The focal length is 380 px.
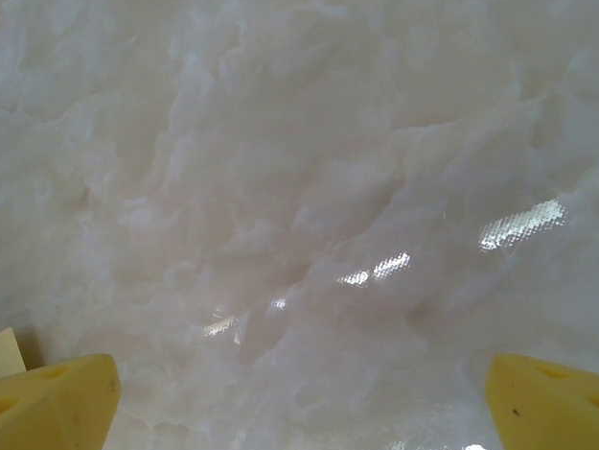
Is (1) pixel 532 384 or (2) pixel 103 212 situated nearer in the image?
(1) pixel 532 384

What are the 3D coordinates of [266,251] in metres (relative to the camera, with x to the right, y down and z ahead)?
(-0.013, 0.011, 0.156)

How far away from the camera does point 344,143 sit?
148 mm

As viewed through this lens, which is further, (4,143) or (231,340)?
(4,143)

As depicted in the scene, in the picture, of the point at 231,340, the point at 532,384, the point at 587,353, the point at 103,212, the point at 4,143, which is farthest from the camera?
the point at 4,143

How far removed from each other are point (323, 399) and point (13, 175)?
0.197 metres

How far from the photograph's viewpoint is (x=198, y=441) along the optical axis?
0.530 ft

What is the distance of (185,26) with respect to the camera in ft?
0.566

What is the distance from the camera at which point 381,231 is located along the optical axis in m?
0.142

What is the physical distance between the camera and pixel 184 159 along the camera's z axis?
0.170 metres

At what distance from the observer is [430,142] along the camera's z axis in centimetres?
13.8

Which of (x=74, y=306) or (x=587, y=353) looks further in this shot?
(x=74, y=306)

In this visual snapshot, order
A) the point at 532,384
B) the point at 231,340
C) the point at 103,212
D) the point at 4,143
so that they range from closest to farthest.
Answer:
the point at 532,384 < the point at 231,340 < the point at 103,212 < the point at 4,143

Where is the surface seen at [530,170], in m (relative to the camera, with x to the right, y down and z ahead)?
(0.079, -0.019, 0.128)

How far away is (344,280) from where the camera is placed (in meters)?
0.145

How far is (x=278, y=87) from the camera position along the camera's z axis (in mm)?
157

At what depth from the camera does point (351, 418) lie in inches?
5.59

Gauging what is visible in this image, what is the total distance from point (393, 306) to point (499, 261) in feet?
0.131

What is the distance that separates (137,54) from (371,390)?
18.2cm

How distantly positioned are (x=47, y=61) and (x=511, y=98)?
221 mm

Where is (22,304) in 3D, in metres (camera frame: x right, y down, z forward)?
(-0.146, 0.042, 0.196)

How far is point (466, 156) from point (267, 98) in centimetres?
8.2

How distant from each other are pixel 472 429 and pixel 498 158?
0.312 feet
